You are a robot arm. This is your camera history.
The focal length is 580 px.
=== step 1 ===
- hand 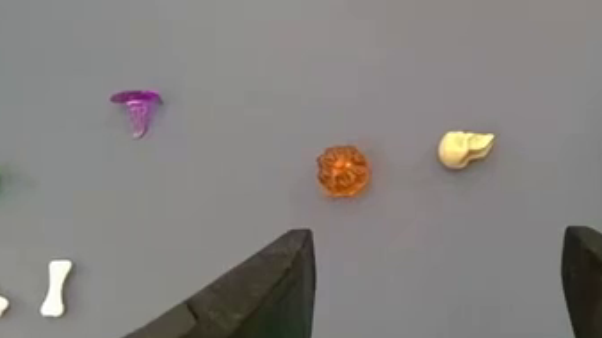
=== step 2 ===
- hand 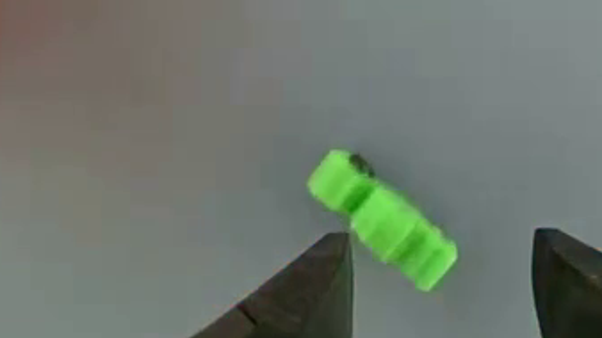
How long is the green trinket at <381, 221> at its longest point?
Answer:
3.5 cm
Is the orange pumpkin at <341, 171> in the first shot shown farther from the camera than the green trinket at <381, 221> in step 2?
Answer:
yes
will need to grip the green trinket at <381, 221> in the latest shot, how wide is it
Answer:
1.3 cm
